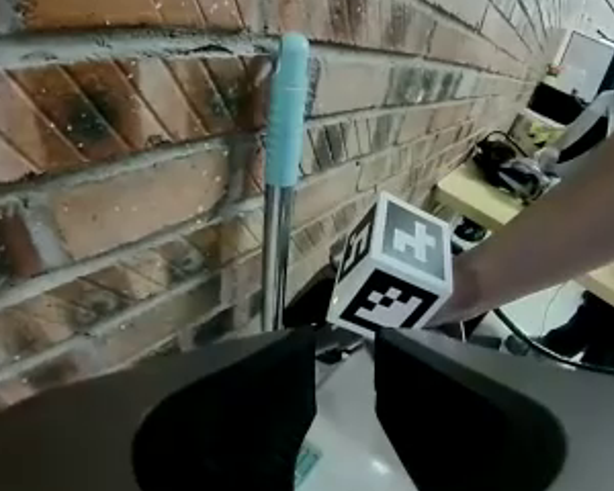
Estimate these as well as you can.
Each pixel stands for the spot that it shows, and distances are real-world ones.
<question>Judging from the image, how far is the spot at pixel (203, 211) from the spot at pixel (592, 76)?</question>
<answer>3.569 metres</answer>
<question>Could you tell me how far apart the spot at pixel (494, 117) and the spot at pixel (512, 160) really are?</question>
<answer>0.302 metres</answer>
<question>How far is the spot at pixel (512, 160) from where the picture was taken?</question>
<answer>0.709 metres</answer>
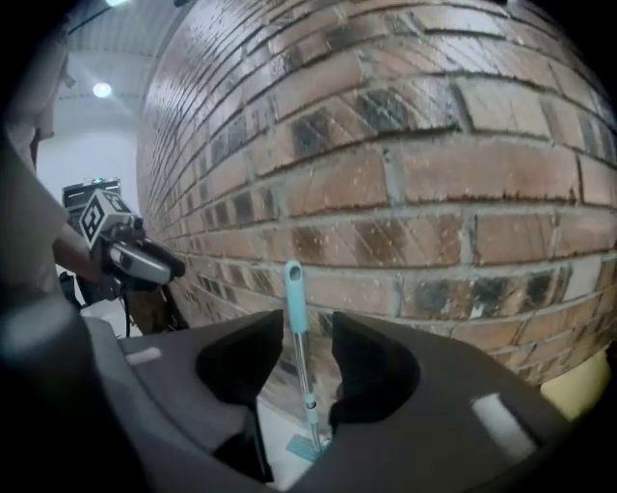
<question>Judging from the image, how far is the spot at pixel (361, 350) from the spot at pixel (242, 262)?</question>
<answer>0.242 metres</answer>
<question>Could you tell me how far apart the spot at pixel (257, 171) and the spot at pixel (374, 202) really are?</question>
<answer>0.154 metres</answer>
<question>How far is the spot at pixel (242, 262) from where the picture was taken?</question>
<answer>0.253 metres</answer>
